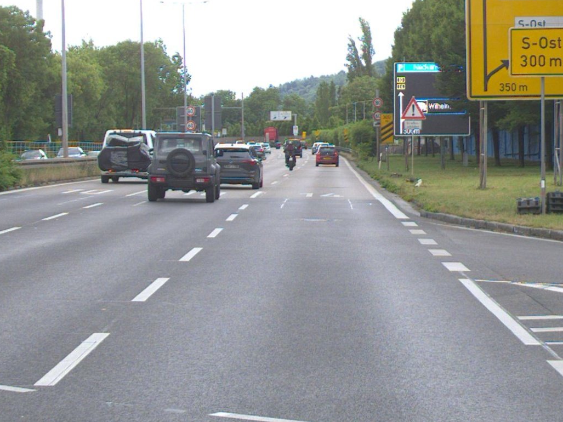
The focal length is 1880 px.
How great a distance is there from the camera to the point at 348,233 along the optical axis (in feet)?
98.8

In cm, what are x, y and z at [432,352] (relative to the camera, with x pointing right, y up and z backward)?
(111, -103, -1374)

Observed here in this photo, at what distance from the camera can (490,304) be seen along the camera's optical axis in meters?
17.6

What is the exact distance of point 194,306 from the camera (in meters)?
17.2

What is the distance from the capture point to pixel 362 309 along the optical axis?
17056 millimetres

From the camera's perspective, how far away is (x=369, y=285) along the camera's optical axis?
64.3 ft

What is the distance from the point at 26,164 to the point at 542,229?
25728 millimetres

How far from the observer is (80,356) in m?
13.4

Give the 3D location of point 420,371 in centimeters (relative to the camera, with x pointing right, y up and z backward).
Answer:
(93, -107, -1261)

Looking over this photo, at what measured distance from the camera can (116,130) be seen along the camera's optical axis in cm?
6431

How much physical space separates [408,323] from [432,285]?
13.0 ft

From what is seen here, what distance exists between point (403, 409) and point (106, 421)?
1.75 m

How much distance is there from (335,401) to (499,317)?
17.8ft

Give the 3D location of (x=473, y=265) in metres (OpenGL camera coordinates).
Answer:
(2.36, -0.66, -23.01)

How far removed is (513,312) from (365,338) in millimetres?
2628

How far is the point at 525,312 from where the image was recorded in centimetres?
1685

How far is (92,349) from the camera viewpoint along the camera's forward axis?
44.7ft
